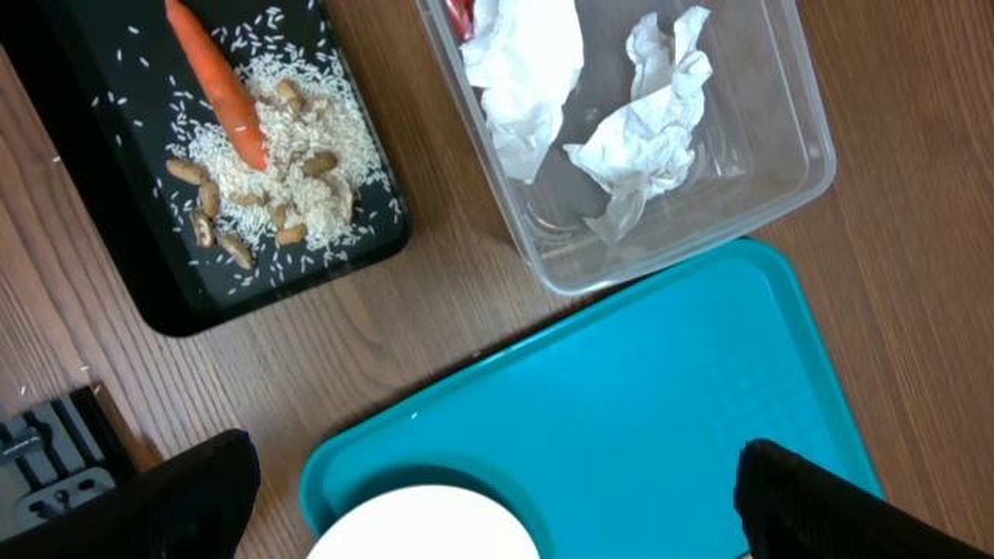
[request] The carrot: lateral and vertical shift needed to align the TCP?
[reply] Left 173 mm and up 36 mm
[request] What would it take, sideways and vertically, for the arm to point at the black tray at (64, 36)?
[reply] Left 286 mm and up 72 mm
[request] Project the fingertip-to-small nut scrap at (188, 171) vector onto the approach axis: how long is it?
[reply] 269 mm
[request] Do I correct left or right to get aligned with the small nut scrap at (188, 171)?
[reply] Left
[request] In this picture, how far from the camera is the black tray?
[reply] 328 mm
[request] How far must I push the gripper forward so the fingertips line up with the carrot?
[reply] 268 mm
